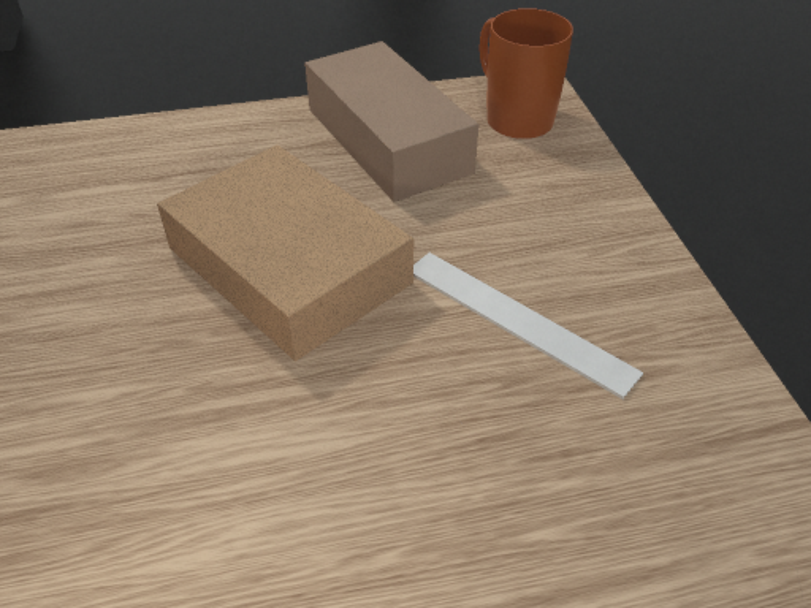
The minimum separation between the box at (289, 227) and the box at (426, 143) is 7 cm.
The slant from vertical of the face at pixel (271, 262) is 90 degrees.
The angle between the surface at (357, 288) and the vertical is 0 degrees.
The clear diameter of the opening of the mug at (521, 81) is 8 cm.
